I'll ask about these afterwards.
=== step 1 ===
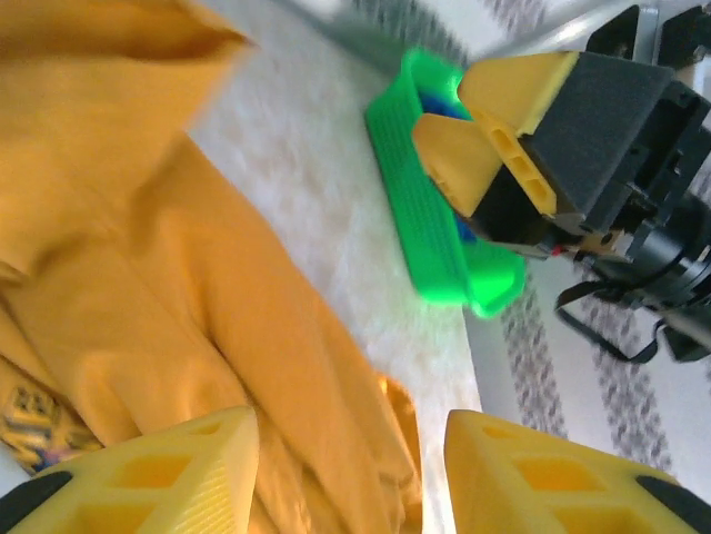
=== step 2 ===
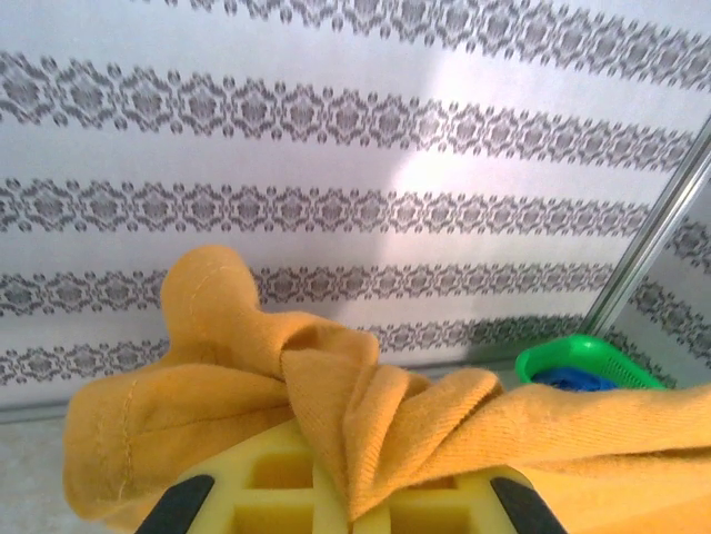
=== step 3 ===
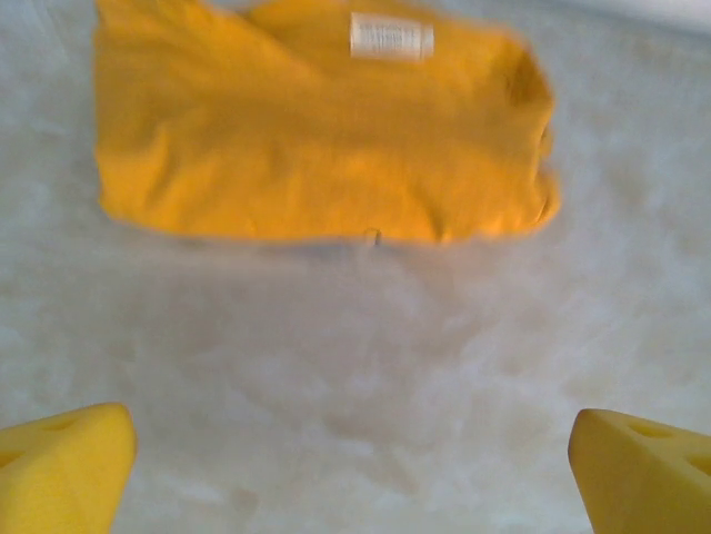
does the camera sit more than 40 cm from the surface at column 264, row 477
no
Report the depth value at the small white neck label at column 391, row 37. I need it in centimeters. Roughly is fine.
24
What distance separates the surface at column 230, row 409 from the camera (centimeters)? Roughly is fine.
20
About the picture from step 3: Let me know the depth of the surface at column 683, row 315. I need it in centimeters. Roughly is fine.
27
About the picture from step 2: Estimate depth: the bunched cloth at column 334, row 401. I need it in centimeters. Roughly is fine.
8
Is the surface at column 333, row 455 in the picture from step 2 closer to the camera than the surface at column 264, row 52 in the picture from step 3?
yes
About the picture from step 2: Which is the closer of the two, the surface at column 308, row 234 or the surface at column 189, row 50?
surface at column 189, row 50
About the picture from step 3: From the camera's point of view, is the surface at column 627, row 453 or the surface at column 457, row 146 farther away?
surface at column 457, row 146
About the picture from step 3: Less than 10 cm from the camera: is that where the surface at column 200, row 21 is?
no
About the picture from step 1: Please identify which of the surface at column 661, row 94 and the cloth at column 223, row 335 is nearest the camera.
surface at column 661, row 94
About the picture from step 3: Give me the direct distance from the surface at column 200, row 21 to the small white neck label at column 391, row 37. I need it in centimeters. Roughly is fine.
10
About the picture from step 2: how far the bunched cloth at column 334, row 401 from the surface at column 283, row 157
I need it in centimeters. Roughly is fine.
53
